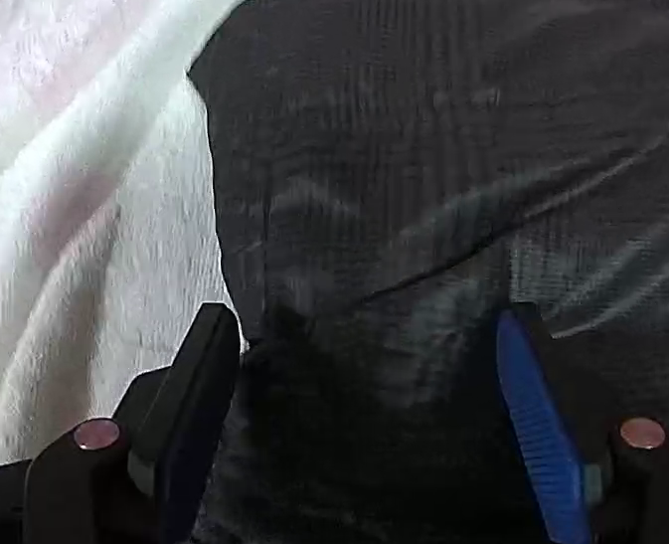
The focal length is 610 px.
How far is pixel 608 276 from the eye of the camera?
0.386 ft

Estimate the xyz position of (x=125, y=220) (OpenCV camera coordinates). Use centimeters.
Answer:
(-6.8, -1.5, 19.1)

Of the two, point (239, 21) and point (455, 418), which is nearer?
point (455, 418)

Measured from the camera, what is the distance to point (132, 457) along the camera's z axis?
77 mm

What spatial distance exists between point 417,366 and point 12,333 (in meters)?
0.12

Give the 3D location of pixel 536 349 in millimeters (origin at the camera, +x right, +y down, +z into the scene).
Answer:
(33, 13, 96)

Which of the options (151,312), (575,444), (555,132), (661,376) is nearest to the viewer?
(575,444)

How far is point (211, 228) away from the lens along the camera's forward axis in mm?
188

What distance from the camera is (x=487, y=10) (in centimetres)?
15.6

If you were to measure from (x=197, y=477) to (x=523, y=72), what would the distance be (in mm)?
120

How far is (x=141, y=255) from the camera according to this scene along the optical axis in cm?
18.4

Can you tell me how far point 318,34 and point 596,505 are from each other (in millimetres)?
141

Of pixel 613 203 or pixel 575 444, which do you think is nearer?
pixel 575 444

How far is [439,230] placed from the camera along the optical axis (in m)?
0.13

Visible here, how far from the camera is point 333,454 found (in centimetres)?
12.0

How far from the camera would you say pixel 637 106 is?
13.3cm

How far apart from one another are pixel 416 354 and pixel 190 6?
0.655 ft

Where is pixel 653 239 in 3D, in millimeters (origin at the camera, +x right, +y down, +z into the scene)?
(68, -5, 118)

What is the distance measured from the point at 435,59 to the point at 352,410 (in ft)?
0.30

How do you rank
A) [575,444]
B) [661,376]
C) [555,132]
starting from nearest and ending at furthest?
1. [575,444]
2. [661,376]
3. [555,132]

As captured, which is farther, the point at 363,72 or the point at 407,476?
the point at 363,72

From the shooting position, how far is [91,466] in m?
0.07

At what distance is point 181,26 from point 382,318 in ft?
0.59
